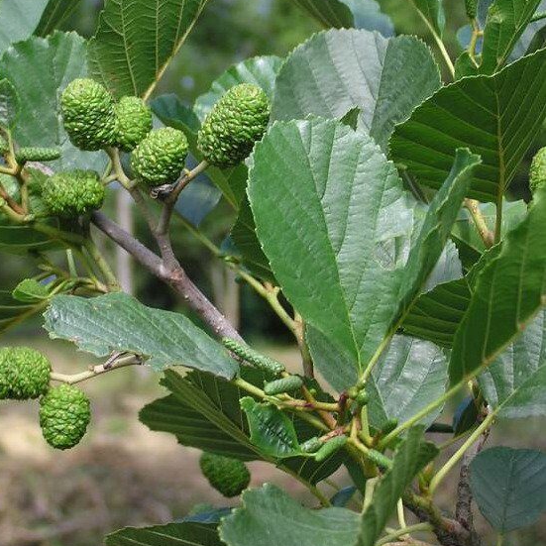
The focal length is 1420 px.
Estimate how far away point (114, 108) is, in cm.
38.0
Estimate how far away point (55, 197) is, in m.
0.374
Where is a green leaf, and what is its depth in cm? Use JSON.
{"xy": [332, 239], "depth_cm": 33.5}
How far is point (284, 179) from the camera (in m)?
0.335
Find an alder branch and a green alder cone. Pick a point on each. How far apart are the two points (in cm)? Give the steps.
Alder branch: pixel (168, 274), depth ~ 36.5 cm
Green alder cone: pixel (234, 125), depth ~ 35.1 cm
Difference in the image plane ~ 4.1 cm
Depth difference = 36.5 - 35.1 = 1.4 cm
Distance = sqrt(difference in the image plane**2 + depth difference**2) = sqrt(4.1**2 + 1.4**2) = 4.3 cm
